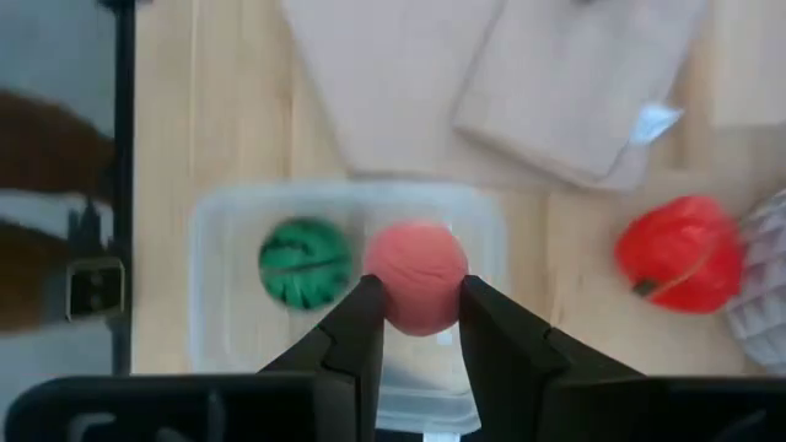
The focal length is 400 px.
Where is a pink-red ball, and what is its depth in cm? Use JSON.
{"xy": [418, 276], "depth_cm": 10.3}
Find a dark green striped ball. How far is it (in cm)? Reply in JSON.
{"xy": [303, 260], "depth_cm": 23.1}
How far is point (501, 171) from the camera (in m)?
0.263
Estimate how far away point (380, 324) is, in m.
0.080
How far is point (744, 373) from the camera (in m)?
0.234
